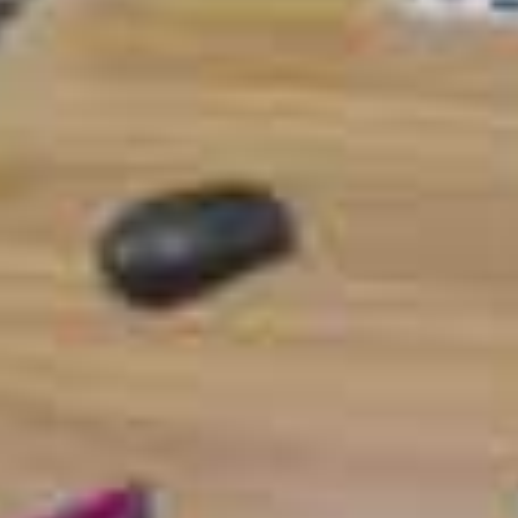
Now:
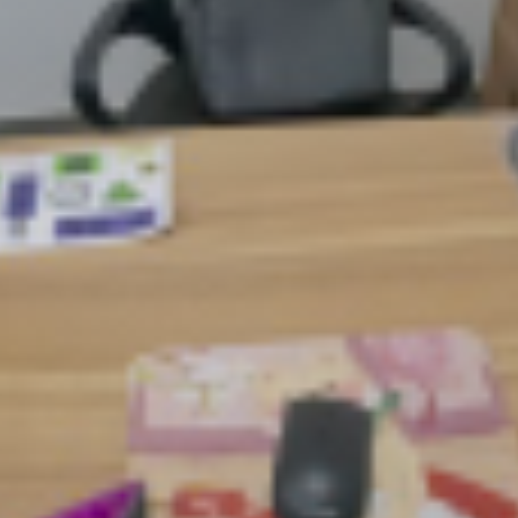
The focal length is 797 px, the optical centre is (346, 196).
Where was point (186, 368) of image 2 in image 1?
out of view
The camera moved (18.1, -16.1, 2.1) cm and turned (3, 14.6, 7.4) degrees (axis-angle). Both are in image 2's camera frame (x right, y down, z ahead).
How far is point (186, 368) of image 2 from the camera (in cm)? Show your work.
Same point in image 1: out of view, so can't triangulate
Depth ≈ 54.5 cm
